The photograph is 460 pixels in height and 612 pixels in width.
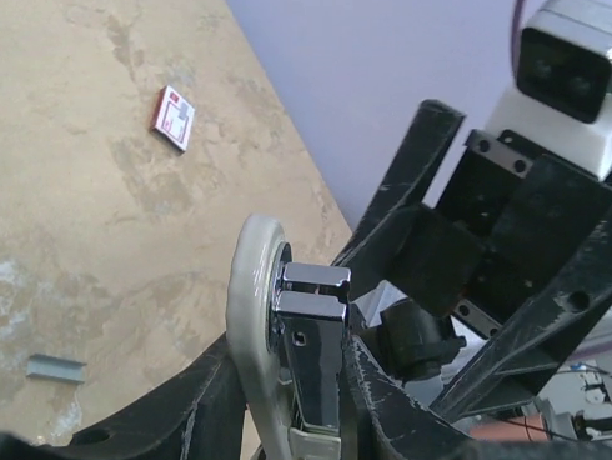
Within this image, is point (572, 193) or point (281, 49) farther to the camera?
point (281, 49)

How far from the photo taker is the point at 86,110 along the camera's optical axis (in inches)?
16.68

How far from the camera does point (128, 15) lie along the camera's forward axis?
527 mm

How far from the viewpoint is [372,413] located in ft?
0.271

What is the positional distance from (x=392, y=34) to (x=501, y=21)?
0.149m

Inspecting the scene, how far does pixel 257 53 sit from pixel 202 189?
0.361 metres

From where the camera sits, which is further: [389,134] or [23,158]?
[389,134]

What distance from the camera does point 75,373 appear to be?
317 mm

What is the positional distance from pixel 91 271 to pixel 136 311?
4.6cm

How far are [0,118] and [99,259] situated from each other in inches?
4.67

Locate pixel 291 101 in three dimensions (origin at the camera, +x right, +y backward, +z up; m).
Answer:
(-0.023, -0.798, 0.205)

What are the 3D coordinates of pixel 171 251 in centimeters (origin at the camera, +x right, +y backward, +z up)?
(-12.1, -44.1, -2.0)

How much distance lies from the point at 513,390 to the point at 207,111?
47.0cm

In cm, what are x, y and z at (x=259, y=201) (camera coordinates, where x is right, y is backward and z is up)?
(-5.7, -60.0, 3.4)

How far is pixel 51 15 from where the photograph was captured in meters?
0.433

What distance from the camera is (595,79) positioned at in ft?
0.610

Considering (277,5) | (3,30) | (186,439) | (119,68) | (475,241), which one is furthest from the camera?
(277,5)

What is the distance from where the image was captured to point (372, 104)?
2.501 feet

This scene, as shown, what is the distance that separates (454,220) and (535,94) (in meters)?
0.070

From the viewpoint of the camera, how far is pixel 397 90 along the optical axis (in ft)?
2.439

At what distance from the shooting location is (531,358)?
210 mm

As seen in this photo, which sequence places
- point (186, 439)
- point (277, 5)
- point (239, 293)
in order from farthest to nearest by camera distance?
point (277, 5), point (239, 293), point (186, 439)

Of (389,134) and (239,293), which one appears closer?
(239,293)
